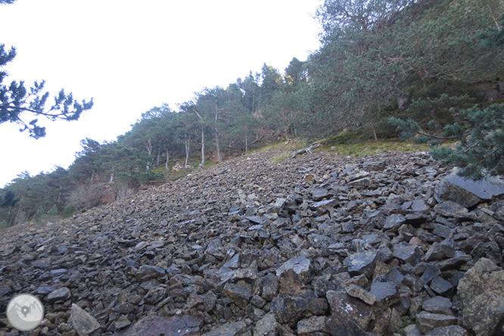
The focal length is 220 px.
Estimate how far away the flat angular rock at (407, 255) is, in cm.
280.3
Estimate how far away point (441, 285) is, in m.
2.199
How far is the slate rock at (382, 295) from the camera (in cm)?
213.3
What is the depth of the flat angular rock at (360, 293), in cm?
207.4
